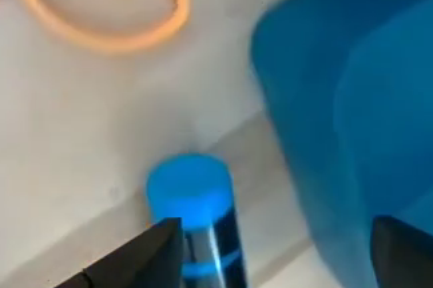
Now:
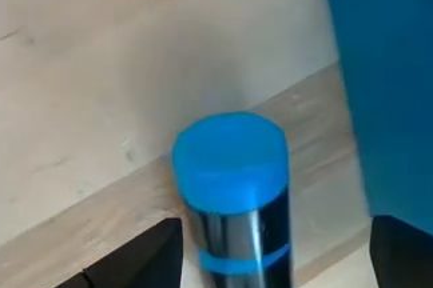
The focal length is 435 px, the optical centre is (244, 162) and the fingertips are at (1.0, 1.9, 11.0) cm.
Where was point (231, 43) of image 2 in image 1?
[184, 105]
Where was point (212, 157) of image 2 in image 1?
[175, 190]
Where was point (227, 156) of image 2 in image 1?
[186, 189]
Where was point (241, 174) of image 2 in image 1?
[196, 201]
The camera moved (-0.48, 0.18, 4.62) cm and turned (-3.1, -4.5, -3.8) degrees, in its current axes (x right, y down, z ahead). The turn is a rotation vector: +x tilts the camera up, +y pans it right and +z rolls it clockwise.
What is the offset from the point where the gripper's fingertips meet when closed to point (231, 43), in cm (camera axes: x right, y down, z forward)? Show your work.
Match in image 1: (184, 105)
Lens distortion: small
With the camera's turn undone = (184, 105) rotated by (3.1, 4.5, 3.8) degrees = (223, 79)
Disparity in y = 79 - 43 = 36 px
Pixels from centre = 79 - 162 = -83 px
Depth = (focal length * move down - pixels from centre * move ahead) / disparity = (435 * 0.18 - (-83) * 4.62) / 36 = (78.3 - (-383.46)) / 36 = 461.76 / 36 = 12.8 cm
Right of the camera = (x - centre x) * depth / focal length = (231 - 244) * 12.8 / 435 = -0.4 cm
Down from the camera = (y - centre y) * depth / focal length = (43 - 162) * 12.8 / 435 = -3.5 cm
Offset = (right, down, depth) - fingertips = (-0.4, -3.5, 12.8) - (1.0, 1.9, 11.0) = (-1.4, -5.4, 1.8) cm
Is that point where the fingertips would close? no
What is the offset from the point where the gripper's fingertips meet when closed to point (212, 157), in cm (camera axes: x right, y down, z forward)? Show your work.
Match in image 1: (175, 190)
Lens distortion: small
With the camera's turn undone = (175, 190) rotated by (3.1, 4.5, 3.8) degrees = (209, 163)
Disparity in y = 163 - 157 = 6 px, too small to triangulate
Depth ~ 11.8 cm
Right of the camera = (x - centre x) * depth / focal length = (212 - 244) * 11.8 / 435 = -0.9 cm
Down from the camera = (y - centre y) * depth / focal length = (157 - 162) * 11.8 / 435 = -0.1 cm
Offset = (right, down, depth) - fingertips = (-0.9, -0.1, 11.8) - (1.0, 1.9, 11.0) = (-1.9, -2.0, 0.8) cm
Is that point where the fingertips would close? maybe
